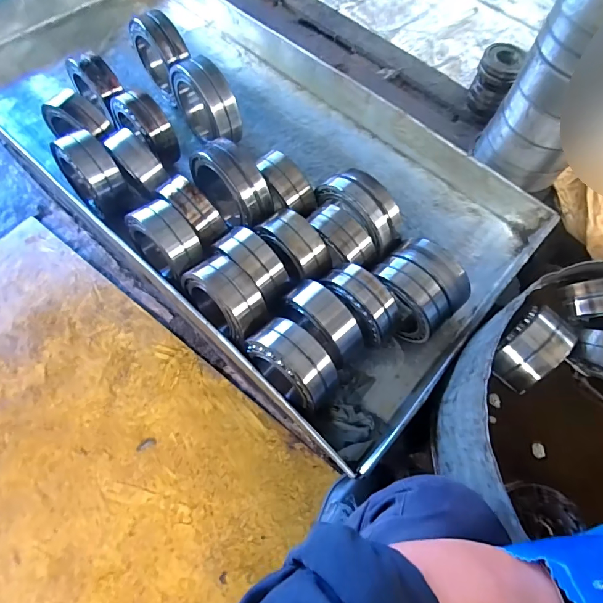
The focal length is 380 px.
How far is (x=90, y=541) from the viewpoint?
68.7 centimetres

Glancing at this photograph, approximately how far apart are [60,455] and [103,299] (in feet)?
1.084

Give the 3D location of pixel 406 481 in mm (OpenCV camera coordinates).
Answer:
(114, 195, 411)

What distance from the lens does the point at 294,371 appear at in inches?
23.12

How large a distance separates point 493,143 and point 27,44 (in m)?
1.207

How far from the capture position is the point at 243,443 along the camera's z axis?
780 mm

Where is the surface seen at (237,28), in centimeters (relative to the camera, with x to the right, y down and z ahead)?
(-17.1, -73.1, 101.8)

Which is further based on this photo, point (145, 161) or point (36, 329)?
point (36, 329)

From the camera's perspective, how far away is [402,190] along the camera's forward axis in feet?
2.964

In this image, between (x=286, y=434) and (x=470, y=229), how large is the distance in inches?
24.27

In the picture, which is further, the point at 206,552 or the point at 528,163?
the point at 528,163

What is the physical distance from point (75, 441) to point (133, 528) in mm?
206

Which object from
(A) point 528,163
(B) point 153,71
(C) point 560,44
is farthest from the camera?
(B) point 153,71

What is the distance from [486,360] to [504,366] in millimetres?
57

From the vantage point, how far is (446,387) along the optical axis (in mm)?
646

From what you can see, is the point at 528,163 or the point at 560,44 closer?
the point at 560,44

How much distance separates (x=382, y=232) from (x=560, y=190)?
0.537 m

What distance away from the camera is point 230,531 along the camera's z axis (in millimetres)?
718

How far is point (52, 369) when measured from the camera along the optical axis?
0.807m

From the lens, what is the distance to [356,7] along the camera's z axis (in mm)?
1316

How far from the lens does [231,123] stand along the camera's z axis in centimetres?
83.4

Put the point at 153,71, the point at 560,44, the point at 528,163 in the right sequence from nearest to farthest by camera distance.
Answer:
the point at 560,44, the point at 528,163, the point at 153,71

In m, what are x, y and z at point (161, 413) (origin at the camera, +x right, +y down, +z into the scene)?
(-0.289, 0.232, 0.787)
